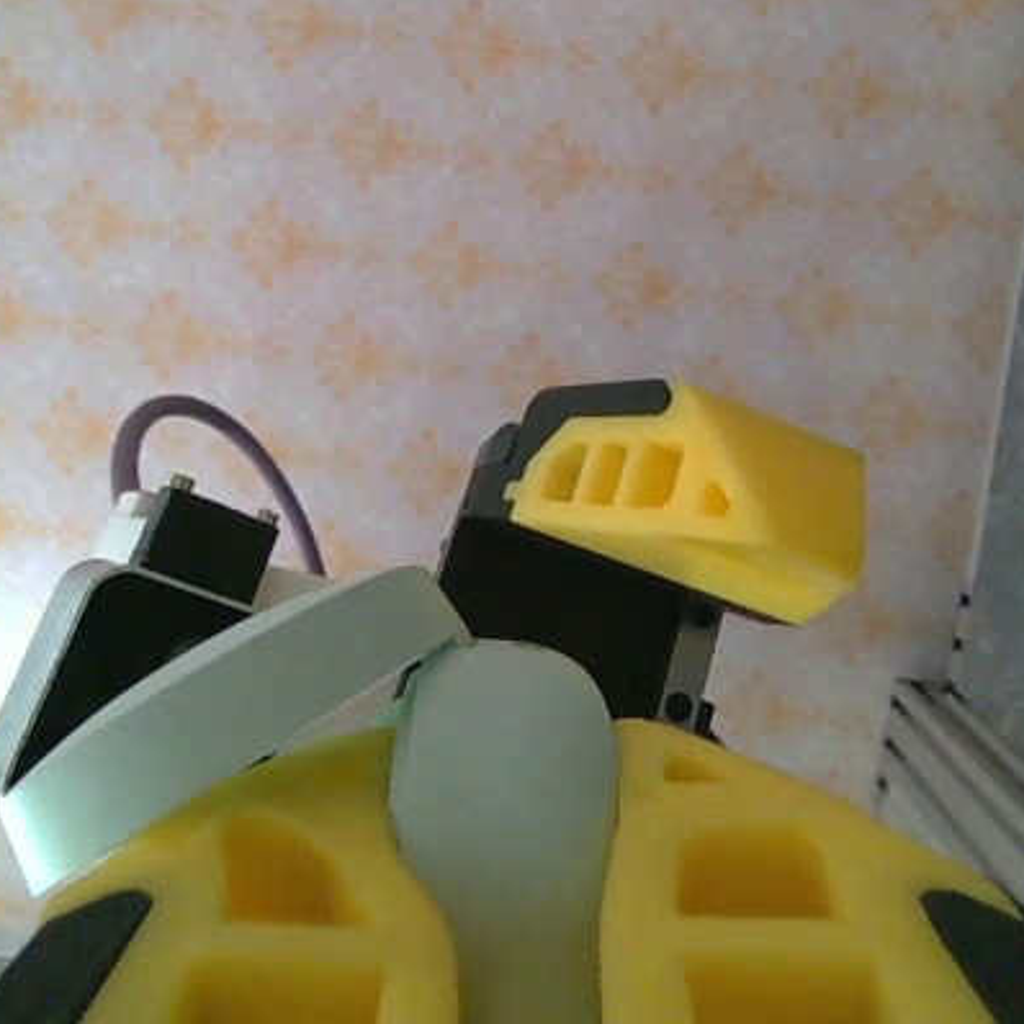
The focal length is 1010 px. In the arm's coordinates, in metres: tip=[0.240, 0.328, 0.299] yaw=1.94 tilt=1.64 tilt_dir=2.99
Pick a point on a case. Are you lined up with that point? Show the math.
Case: at (508, 822)
Spot straight below the gripper: right of the image
Offset right in the image ~ 0.003 m
Offset up in the image ~ -0.022 m
Image right, in the arm's axes = (cos(yaw), sin(yaw)) = (cos(1.94), sin(1.94)) = (-0.361, 0.933)
Image up, in the arm's axes = (-sin(yaw), cos(yaw)) = (-0.933, -0.361)
Move = offset right * image right + offset up * image up = 0.003 * (-0.361, 0.933) + (-0.022) * (-0.933, -0.361) = (0.019, 0.011) m
Target = tip + move = (0.240, 0.328) + (0.019, 0.011) = (0.259, 0.339) m
Length of the move = sqrt(0.019**2 + 0.011**2) = 0.022 m
Lined up (within 0.02 m)? 0.022 >= 0.02, so no
